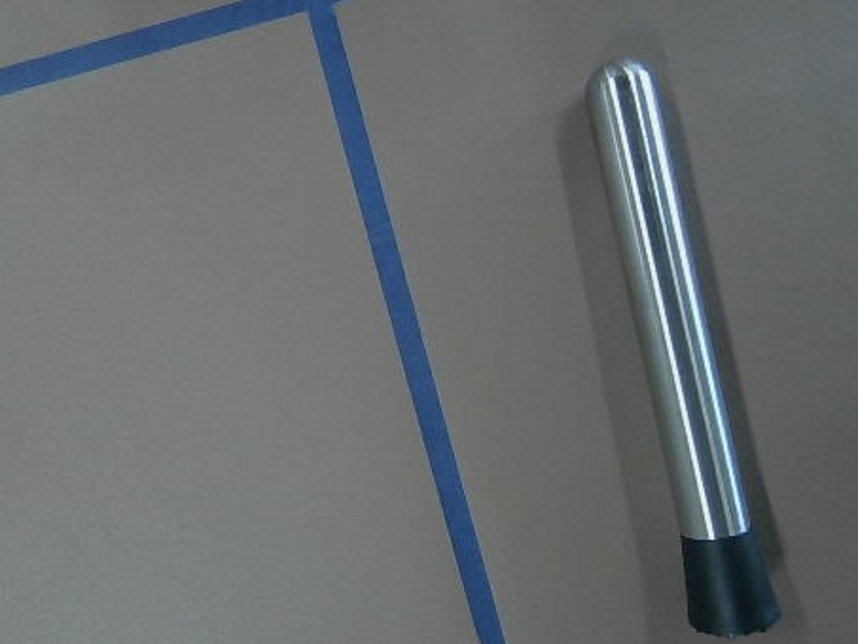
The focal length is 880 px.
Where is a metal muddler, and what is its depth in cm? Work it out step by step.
Pixel: (730, 599)
Edges: (605, 67), (738, 633)
Size in the image = sqrt((738 - 605)**2 + (633 - 67)**2) = 581 px
Actual size ~ 21.0 cm
Distance from the camera = focal length * actual size / size in the image = 880 * 21.0 / 581 = 31.8 cm
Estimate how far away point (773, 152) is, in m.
0.329
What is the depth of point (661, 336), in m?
0.319
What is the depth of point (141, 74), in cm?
32.9
